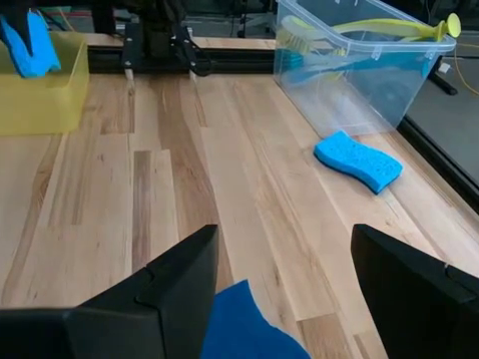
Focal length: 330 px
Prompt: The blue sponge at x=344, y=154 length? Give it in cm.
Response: About 10.7 centimetres.

